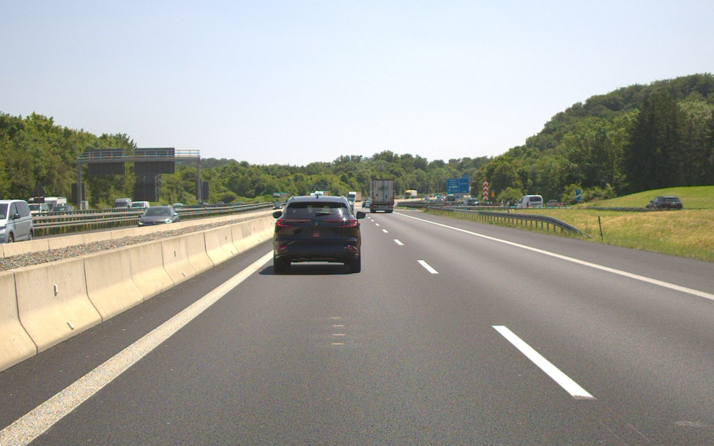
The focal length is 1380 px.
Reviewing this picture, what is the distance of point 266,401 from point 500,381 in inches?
87.0

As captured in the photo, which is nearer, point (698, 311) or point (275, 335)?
point (275, 335)

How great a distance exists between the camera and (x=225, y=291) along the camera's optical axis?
2223cm

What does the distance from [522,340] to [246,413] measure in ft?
18.8

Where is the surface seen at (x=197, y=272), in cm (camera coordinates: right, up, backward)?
(-298, -93, -2572)

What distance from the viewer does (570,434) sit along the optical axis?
9051 millimetres

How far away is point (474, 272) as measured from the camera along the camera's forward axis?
2801 cm

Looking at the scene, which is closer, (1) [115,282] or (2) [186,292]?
(1) [115,282]

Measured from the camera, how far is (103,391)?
10.9 meters

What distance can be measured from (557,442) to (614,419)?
0.99 meters

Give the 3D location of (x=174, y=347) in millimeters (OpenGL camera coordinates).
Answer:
(-1864, -1260, -14094)

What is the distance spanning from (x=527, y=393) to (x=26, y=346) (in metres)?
4.83

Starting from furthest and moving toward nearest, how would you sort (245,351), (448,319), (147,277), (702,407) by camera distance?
(147,277) > (448,319) > (245,351) > (702,407)

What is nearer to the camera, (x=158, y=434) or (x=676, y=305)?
(x=158, y=434)

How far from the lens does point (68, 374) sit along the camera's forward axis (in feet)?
39.2

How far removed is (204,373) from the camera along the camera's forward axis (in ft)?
39.6

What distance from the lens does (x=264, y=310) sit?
1858 cm

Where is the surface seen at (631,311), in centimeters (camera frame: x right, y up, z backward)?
(380, -121, -1908)

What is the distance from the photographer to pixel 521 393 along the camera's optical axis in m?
10.8

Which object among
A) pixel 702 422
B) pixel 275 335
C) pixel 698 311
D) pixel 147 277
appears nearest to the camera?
pixel 702 422

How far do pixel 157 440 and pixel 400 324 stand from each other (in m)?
8.25

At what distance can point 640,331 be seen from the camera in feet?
52.5

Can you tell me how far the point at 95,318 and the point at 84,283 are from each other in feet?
1.44
